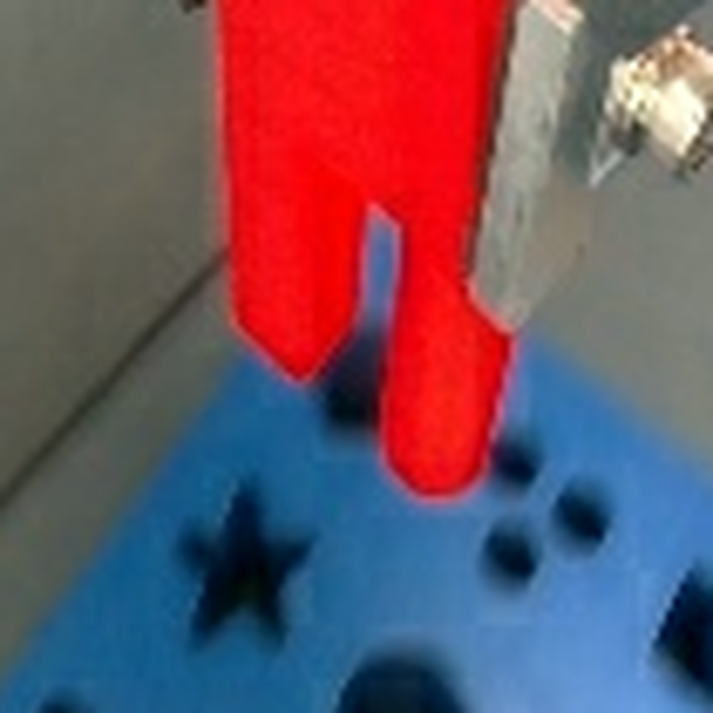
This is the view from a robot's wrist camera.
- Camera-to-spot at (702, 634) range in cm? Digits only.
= 36.0
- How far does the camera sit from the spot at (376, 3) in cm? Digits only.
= 13.0
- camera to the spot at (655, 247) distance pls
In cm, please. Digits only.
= 47.4
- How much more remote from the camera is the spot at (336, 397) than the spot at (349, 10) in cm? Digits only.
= 27.0
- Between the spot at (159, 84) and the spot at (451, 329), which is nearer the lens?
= spot at (451, 329)
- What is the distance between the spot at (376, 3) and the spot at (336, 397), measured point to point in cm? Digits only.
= 27.8
